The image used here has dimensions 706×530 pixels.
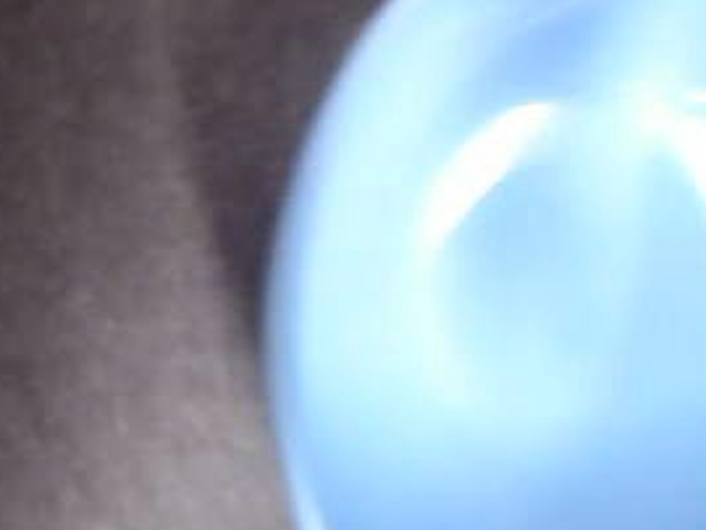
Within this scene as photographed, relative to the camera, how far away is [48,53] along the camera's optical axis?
186mm

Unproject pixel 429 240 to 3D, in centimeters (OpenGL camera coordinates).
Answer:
(1.3, 0.4, -20.5)

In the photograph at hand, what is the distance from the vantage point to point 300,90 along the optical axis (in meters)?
0.199

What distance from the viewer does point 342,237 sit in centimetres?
18.8

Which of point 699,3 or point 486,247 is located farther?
point 486,247

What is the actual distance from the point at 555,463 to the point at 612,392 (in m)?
0.017

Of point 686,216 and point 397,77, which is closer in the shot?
point 397,77

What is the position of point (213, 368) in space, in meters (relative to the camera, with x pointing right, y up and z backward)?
(-0.022, -0.017, -0.194)

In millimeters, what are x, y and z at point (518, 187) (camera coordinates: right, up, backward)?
(30, 14, -211)

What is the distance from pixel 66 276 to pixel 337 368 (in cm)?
4.3

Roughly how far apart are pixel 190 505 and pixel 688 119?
0.359ft

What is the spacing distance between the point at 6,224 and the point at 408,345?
0.220 ft

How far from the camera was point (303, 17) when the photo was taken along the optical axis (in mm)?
199

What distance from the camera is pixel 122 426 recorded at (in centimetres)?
18.9

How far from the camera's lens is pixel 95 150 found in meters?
0.188

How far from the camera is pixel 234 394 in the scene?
7.69 inches

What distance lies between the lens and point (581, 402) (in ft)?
0.704

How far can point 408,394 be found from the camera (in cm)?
20.2

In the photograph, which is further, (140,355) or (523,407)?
(523,407)

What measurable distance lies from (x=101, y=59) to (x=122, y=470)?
64 mm

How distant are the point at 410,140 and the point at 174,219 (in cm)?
3.9
